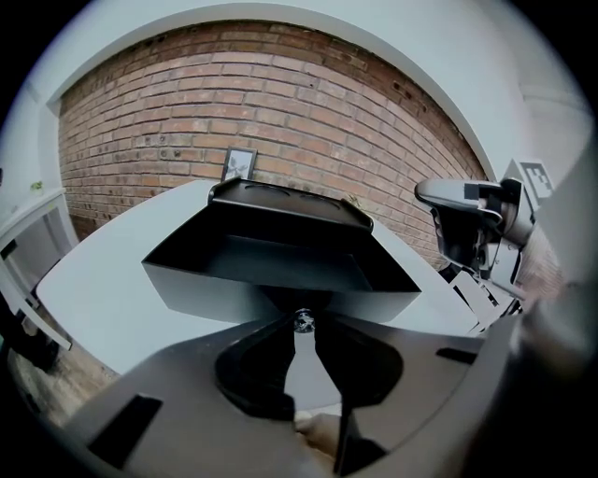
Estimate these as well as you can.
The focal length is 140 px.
Q1. Compute the depth of point 405,200 in camera coordinates. Use cm.
A1. 63.8

Q2. What depth would a depth sensor at the camera report for point 263,123 (cm)?
A2. 41.4

Q3. Say the depth of point 297,351. Use cm.
A3. 10.1

